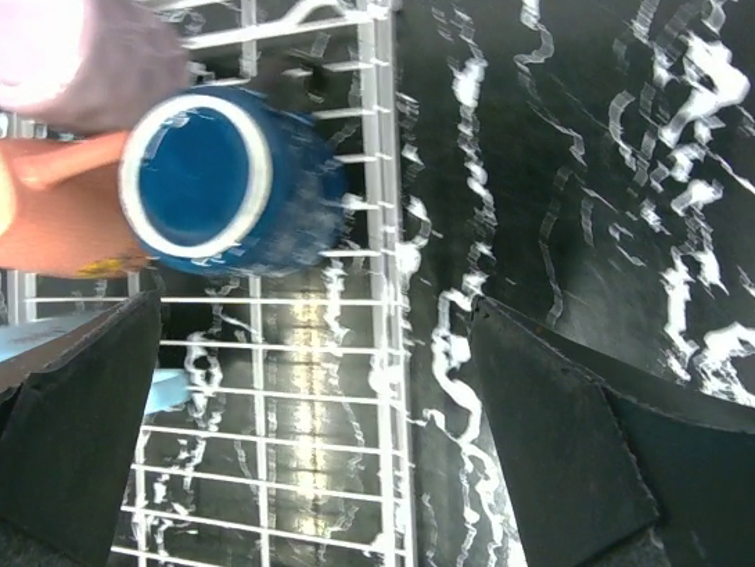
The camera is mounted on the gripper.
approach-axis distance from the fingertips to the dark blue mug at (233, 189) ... 3.2 in
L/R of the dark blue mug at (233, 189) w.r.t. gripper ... Left
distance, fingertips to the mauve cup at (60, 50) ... 7.7 in
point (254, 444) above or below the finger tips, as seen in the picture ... Below
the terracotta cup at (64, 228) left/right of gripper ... Left
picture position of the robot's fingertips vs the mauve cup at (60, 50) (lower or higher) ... Lower
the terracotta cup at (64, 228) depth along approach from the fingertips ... 3.7 in
